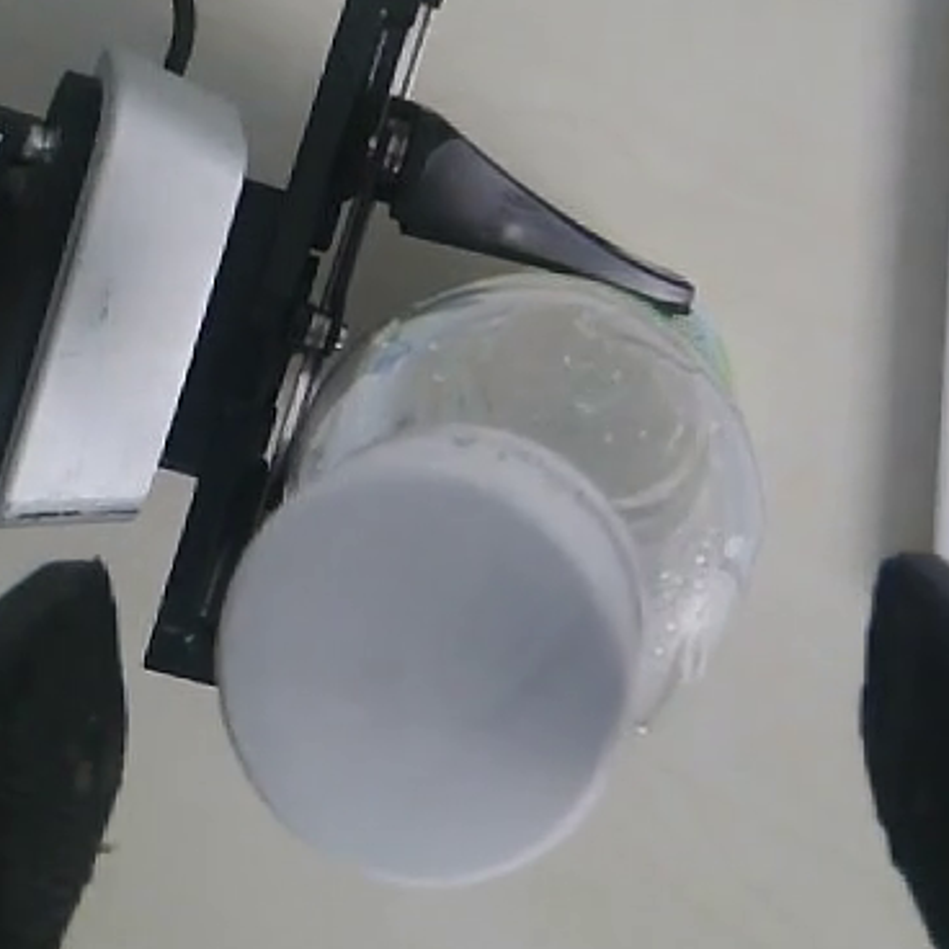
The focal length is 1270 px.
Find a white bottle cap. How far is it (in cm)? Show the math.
Pixel: (431, 620)
Opposite edges: (390, 877), (463, 429)
Size in pixels = sqrt((463 - 390)**2 + (877 - 429)**2) = 454 px
Real size ~ 4.1 cm
Depth = focal length * real size / size in pixels = 1270 * 4.1 / 454 = 11.5 cm
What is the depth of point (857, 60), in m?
0.333
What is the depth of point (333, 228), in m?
0.264
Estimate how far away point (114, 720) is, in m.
0.115
